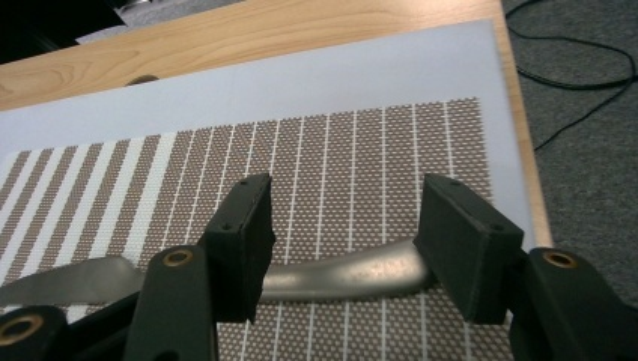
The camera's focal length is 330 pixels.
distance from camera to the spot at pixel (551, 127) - 32.2 in
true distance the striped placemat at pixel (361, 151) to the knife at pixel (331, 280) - 2.2 in
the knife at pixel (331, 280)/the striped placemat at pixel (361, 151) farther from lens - the striped placemat
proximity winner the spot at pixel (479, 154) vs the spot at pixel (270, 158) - the spot at pixel (479, 154)
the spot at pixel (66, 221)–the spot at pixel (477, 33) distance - 9.3 in
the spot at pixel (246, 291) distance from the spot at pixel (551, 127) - 38.3 in
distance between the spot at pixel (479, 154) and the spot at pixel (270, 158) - 3.6 in
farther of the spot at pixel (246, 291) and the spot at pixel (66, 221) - the spot at pixel (66, 221)
